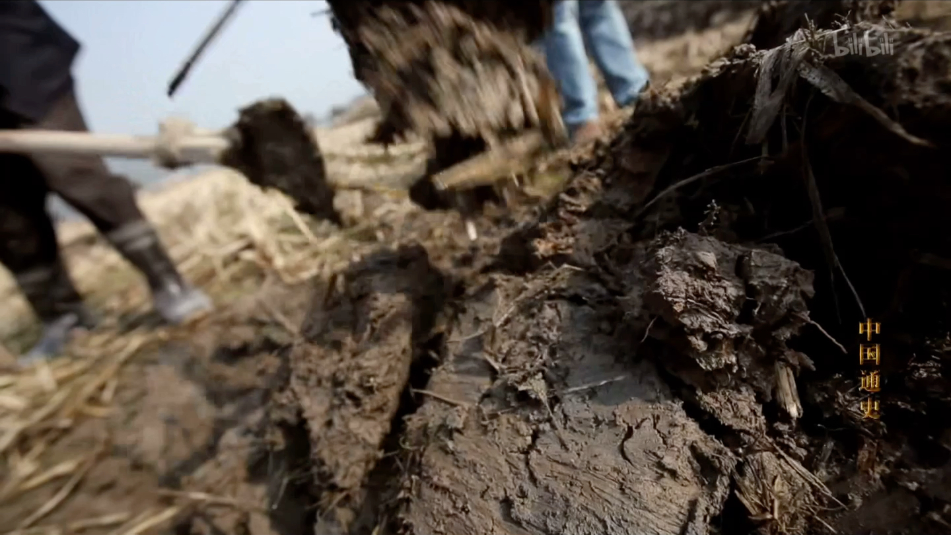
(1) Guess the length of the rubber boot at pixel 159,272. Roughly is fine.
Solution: About 1 foot, I think.
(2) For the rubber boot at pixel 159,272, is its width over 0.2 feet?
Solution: yes
